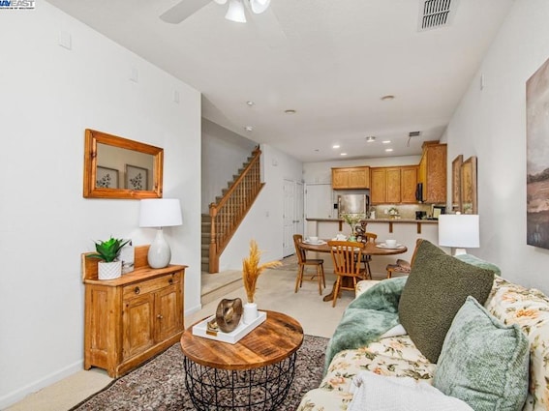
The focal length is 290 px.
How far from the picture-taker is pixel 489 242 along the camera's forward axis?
2.39 metres

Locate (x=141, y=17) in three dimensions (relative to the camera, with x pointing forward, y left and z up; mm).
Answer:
(2236, 992, 1412)

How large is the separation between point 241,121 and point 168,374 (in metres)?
3.69

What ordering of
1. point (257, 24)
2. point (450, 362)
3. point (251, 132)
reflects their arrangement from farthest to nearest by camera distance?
1. point (251, 132)
2. point (257, 24)
3. point (450, 362)

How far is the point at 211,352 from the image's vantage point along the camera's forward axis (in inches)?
59.5

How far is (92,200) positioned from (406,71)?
315cm

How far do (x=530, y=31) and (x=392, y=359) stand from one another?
204 cm

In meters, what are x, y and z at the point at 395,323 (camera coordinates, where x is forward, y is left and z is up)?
(1.73, -0.73, -0.71)

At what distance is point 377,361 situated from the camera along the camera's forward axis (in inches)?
56.6

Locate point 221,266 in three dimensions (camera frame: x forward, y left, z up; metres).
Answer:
(5.13, 0.92, -1.06)

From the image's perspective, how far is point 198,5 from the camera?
1650mm

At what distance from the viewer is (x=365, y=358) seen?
147 cm

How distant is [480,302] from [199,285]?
9.81 ft

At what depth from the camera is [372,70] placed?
292 centimetres

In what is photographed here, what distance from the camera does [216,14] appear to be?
2.16 metres

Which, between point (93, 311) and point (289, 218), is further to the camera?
point (289, 218)

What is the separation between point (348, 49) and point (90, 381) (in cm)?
332

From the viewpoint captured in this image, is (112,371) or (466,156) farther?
(466,156)

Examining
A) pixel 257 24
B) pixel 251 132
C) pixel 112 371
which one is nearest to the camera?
pixel 257 24

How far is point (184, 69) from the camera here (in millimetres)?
3022

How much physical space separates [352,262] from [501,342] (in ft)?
9.39

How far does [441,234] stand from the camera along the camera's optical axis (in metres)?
2.33

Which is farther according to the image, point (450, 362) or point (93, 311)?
point (93, 311)
